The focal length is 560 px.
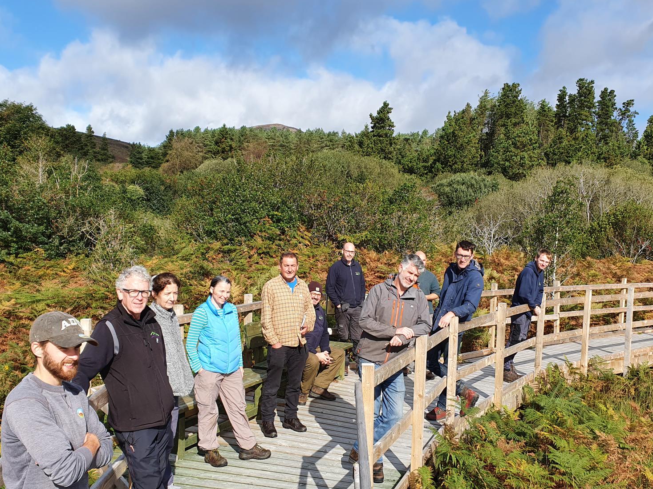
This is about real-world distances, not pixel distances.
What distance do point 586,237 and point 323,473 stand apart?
15870 mm

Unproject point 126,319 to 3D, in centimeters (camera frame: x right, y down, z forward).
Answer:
(-132, 50, 363)

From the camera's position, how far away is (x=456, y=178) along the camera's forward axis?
1600 inches

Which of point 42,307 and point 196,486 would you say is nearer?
point 196,486

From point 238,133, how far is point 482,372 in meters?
52.5

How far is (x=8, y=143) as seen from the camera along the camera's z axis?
3720cm

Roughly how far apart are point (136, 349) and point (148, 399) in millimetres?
342

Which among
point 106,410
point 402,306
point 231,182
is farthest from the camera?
point 231,182

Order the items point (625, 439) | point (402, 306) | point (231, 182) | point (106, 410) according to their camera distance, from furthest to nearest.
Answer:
point (231, 182) → point (625, 439) → point (402, 306) → point (106, 410)

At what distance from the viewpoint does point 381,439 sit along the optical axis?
15.2 feet

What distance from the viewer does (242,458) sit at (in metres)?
5.47

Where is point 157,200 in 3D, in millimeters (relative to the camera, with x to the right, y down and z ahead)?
(-12506, -3219, 41023)

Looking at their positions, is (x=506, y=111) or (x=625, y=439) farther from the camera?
(x=506, y=111)

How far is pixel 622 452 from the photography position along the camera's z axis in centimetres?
706

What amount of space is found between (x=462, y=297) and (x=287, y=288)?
218cm

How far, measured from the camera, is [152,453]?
3.67m

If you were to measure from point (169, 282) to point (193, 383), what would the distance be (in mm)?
852

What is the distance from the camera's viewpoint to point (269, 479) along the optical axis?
509cm

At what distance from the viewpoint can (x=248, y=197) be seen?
1757cm

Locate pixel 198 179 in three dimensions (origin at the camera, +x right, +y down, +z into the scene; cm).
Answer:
(-440, -222, 1908)

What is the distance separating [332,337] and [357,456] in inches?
187

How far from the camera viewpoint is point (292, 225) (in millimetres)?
18072

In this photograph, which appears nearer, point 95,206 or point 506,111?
point 95,206
